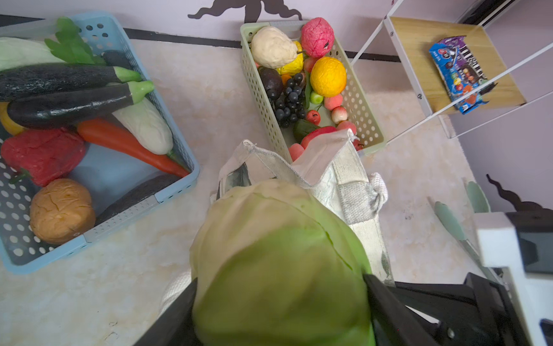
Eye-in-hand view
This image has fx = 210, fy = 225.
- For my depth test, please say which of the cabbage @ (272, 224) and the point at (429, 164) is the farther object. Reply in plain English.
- In this photo, of the cabbage @ (272, 224) and the point at (429, 164), the more distant one is the point at (429, 164).
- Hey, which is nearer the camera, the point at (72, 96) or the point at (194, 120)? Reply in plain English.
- In the depth comparison of the point at (72, 96) and the point at (194, 120), the closer one is the point at (72, 96).
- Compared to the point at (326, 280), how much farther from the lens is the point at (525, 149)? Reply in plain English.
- The difference in camera distance, the point at (525, 149) minus the point at (326, 280), is 44 cm.
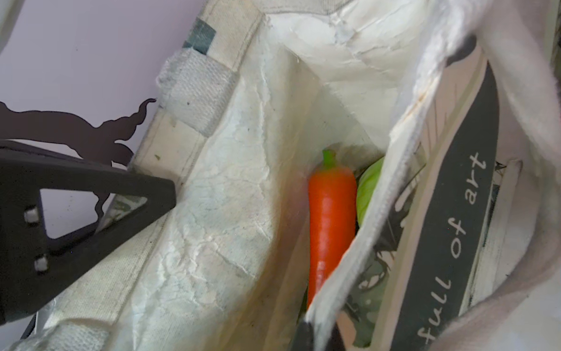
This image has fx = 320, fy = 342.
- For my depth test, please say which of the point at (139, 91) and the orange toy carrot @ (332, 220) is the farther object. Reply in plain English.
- In this photo, of the point at (139, 91) and the orange toy carrot @ (332, 220), the more distant one is the point at (139, 91).
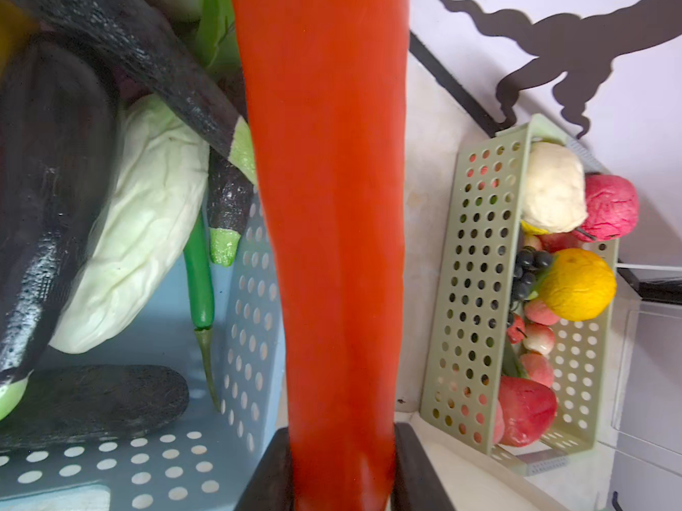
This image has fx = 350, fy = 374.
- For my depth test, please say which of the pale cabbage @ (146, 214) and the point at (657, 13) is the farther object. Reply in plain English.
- In this photo, of the pale cabbage @ (146, 214) and the point at (657, 13), the more distant one is the point at (657, 13).
